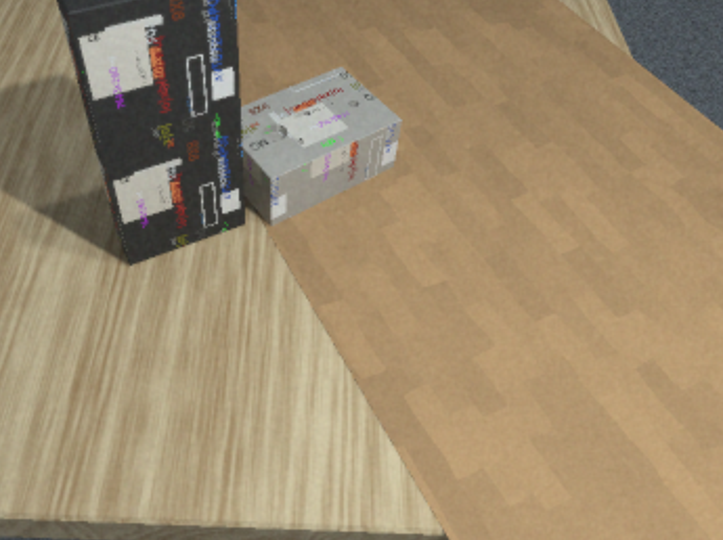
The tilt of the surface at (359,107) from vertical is 88 degrees.
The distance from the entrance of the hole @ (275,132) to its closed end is 6 millimeters.
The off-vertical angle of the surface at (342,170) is 0 degrees.
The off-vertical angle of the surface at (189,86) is 0 degrees.
